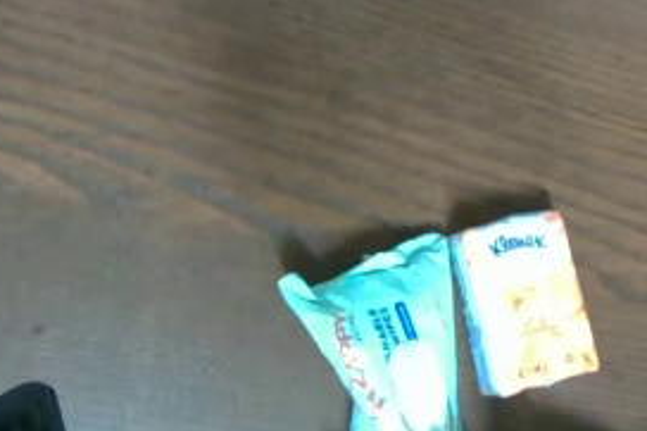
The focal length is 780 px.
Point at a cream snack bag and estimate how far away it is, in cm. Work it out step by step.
Pixel: (524, 301)
Endpoints: (501, 221), (542, 383)
Span in pixels = √((542 − 501)² + (383 − 221)²) = 167 px
True span ≈ 7.2 cm
Depth = focal length × true span ÷ span in pixels = 780 × 7.2 ÷ 167 = 33.6 cm
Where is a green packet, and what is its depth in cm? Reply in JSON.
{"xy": [377, 315], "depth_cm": 31.5}
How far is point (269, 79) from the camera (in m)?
0.36
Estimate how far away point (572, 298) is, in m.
0.35
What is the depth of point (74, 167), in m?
0.33
